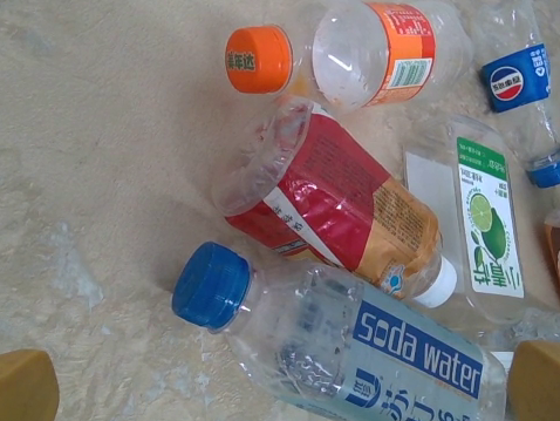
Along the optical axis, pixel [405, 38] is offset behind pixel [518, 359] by 145 millimeters.
